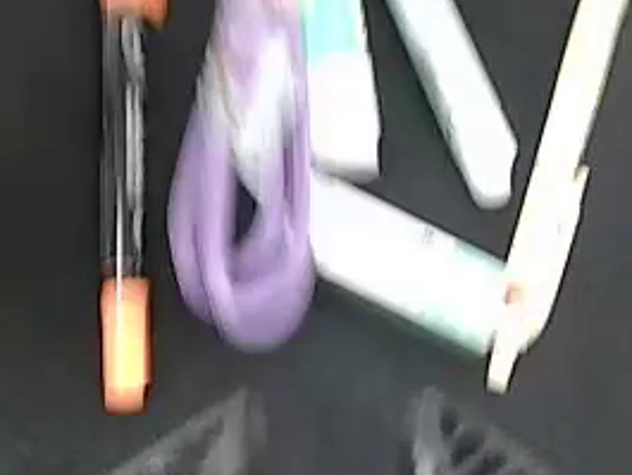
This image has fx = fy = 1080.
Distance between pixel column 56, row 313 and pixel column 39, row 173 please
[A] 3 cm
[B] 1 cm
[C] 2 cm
A
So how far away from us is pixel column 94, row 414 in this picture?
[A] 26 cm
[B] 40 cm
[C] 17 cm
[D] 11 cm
A
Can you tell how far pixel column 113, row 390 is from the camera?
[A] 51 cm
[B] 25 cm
B
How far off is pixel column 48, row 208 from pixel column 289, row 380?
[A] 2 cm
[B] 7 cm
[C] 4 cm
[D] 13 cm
B
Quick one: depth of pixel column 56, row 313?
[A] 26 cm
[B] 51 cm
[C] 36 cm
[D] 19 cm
A
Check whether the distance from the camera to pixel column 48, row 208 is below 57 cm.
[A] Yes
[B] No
A
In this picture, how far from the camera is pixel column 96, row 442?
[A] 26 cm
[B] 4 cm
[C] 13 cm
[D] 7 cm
A
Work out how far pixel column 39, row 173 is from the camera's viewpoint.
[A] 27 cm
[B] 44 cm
A
